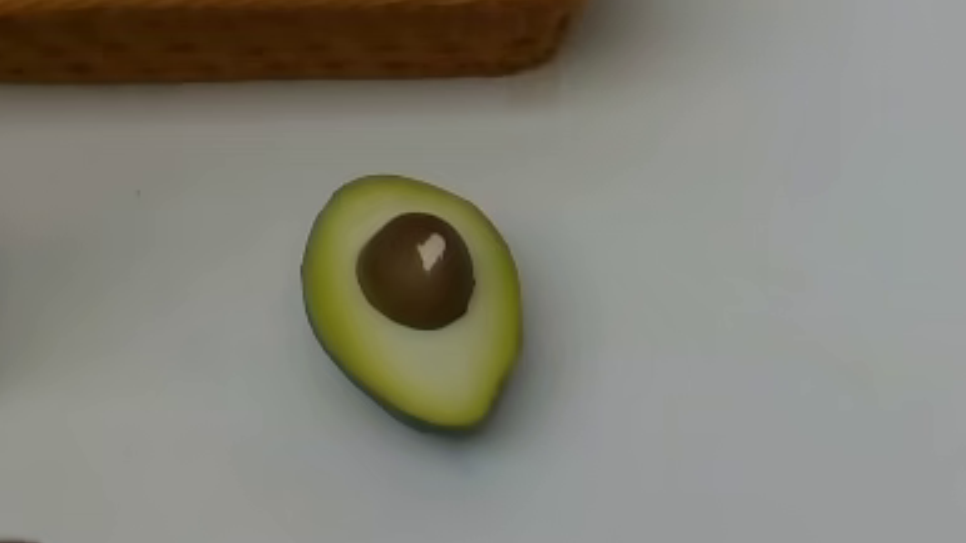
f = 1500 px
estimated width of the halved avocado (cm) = 7.3
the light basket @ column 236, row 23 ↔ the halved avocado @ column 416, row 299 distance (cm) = 14.8
